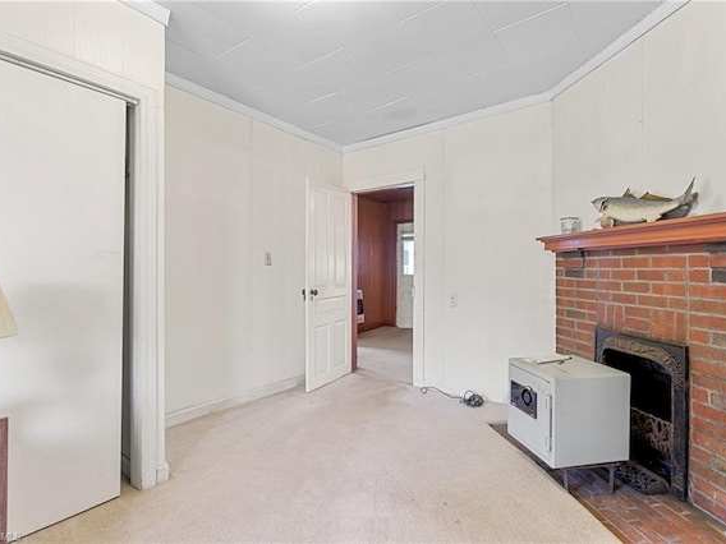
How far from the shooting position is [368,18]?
2205 millimetres

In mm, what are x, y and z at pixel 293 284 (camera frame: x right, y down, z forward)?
(-695, 123, 3913)

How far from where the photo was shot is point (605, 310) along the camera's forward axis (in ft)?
8.25

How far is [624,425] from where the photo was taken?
208 cm

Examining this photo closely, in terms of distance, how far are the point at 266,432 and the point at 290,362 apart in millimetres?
1095

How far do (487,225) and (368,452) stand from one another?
2.15 m

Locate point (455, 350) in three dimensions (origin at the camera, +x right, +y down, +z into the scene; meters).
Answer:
(0.88, 0.75, 3.64)

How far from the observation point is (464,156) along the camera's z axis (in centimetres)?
359

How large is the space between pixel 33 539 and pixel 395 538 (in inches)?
61.2

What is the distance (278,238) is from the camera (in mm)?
3758

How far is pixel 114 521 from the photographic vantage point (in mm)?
1822

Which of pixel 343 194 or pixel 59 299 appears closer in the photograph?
pixel 59 299

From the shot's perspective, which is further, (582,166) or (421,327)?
(421,327)

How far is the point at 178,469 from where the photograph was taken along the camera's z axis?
2294mm

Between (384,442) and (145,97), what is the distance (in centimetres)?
252

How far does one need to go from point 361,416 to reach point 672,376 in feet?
6.83

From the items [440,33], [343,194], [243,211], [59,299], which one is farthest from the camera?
[343,194]

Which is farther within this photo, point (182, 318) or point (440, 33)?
point (182, 318)

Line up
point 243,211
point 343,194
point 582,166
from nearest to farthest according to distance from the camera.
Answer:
point 582,166
point 243,211
point 343,194

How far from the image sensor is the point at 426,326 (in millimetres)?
3817

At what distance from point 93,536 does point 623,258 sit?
3.12m

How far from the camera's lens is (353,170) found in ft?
14.6

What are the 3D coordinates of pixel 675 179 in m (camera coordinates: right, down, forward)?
(1.71, -0.51, 2.06)
